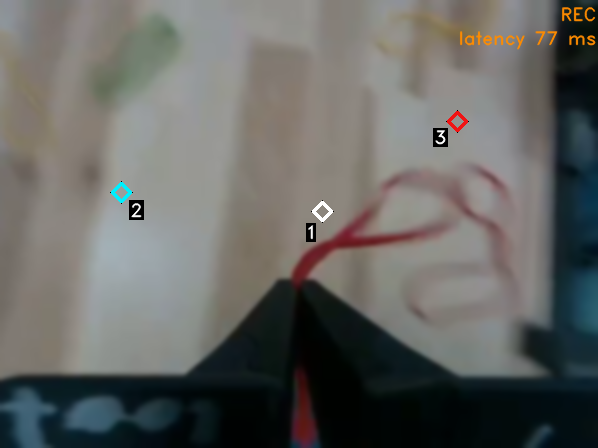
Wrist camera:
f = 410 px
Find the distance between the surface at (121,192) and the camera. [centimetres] 27.1
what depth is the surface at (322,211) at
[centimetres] 28.8
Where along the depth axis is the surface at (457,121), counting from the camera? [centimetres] 31.3
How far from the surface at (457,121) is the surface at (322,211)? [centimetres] 12.4
